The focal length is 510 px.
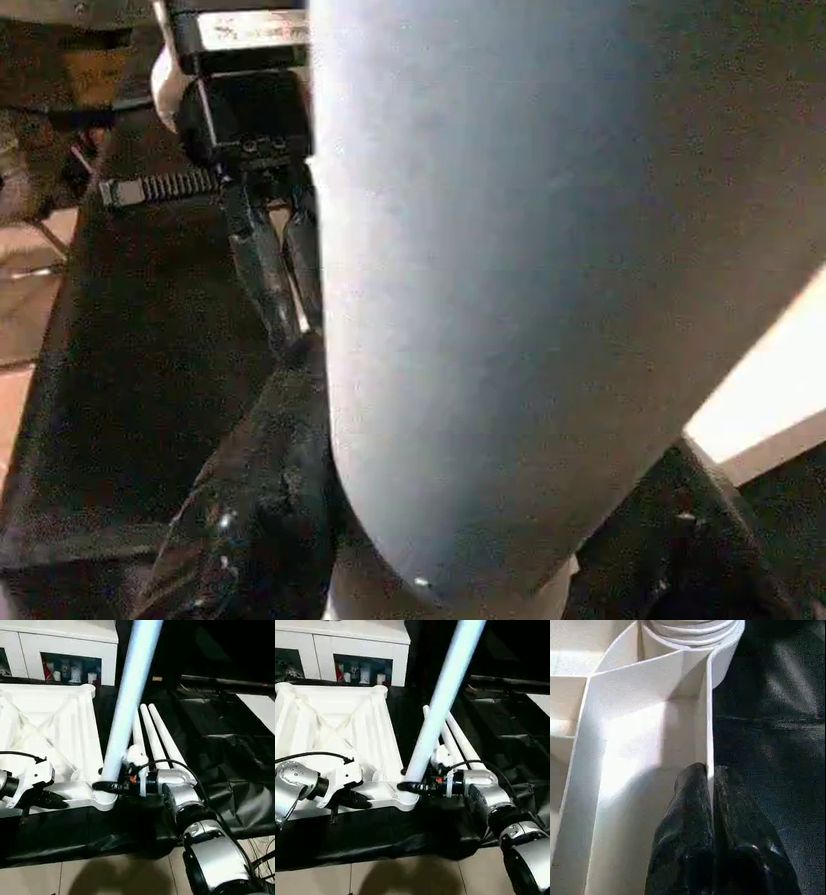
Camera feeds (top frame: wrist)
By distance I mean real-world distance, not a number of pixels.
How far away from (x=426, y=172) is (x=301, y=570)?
0.063 metres

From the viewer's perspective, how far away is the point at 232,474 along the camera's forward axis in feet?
0.243

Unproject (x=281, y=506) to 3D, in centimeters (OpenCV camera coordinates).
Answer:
(-1.8, 2.8, 7.2)

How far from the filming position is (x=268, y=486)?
73 millimetres

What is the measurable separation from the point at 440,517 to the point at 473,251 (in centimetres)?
4.2

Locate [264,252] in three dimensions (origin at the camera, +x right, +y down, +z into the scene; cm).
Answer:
(-5.3, -2.1, 18.9)

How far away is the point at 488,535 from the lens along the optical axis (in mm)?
71

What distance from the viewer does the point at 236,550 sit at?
0.214ft

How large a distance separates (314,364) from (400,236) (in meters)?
0.055

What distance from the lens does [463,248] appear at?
4.4 cm

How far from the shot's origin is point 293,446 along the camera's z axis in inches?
3.12

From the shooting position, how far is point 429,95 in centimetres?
3.8

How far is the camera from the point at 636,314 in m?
0.046

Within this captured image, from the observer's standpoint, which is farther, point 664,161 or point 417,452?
point 417,452

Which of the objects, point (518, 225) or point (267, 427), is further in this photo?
point (267, 427)

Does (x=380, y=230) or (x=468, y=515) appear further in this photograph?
(x=468, y=515)

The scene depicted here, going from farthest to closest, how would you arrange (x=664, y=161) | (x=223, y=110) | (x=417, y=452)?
(x=223, y=110) → (x=417, y=452) → (x=664, y=161)

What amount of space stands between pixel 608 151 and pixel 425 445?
0.039 meters

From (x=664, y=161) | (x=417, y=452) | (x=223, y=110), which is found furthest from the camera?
(x=223, y=110)

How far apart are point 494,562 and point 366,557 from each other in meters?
0.021

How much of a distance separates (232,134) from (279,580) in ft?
0.496

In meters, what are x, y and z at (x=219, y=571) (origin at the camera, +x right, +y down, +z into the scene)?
(-0.023, 0.032, 0.063)

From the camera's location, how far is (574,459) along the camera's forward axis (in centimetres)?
6.1
